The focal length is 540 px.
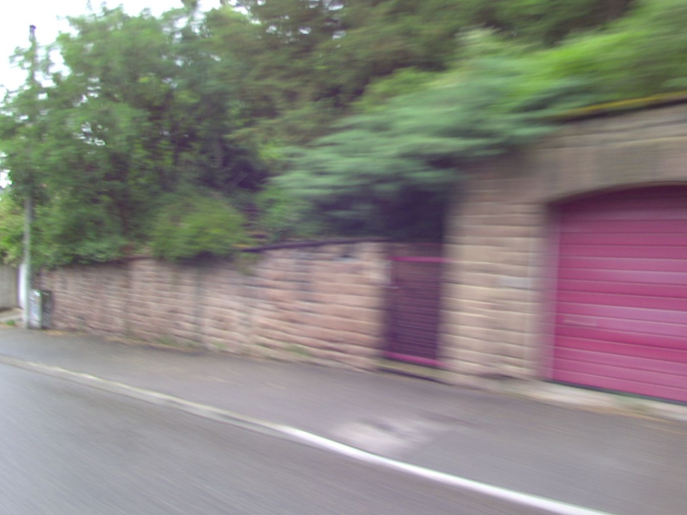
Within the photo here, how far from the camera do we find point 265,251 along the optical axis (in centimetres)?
902

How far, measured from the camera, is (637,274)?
6178 millimetres

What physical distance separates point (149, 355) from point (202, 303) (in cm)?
136

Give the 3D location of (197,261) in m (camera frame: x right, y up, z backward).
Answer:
(-2.85, -0.07, -10.28)

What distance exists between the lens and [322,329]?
8.15 m

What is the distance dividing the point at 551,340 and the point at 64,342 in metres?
9.80

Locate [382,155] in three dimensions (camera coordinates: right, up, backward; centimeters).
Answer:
(50, 132, -731)

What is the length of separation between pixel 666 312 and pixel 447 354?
252cm

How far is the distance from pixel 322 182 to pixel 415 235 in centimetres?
180

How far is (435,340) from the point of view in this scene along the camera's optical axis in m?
8.96

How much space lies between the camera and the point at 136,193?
13263mm

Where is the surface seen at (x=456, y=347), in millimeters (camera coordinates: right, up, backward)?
(1651, -1299, -8054)

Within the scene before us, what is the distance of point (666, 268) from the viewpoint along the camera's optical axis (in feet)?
19.7

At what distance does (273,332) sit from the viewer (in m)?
8.86

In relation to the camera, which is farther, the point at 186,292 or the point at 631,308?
the point at 186,292

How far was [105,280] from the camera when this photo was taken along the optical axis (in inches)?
496

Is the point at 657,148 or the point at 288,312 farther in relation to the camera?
the point at 288,312

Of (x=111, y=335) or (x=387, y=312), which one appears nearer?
(x=387, y=312)

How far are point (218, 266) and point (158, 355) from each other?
1890mm

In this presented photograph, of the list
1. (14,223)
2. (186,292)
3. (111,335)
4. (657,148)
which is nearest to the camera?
(657,148)

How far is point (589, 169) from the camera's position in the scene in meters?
6.02

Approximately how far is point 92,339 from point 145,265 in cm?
205

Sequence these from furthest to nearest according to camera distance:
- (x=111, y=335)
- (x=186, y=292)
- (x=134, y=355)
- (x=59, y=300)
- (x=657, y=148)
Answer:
(x=59, y=300) → (x=111, y=335) → (x=186, y=292) → (x=134, y=355) → (x=657, y=148)
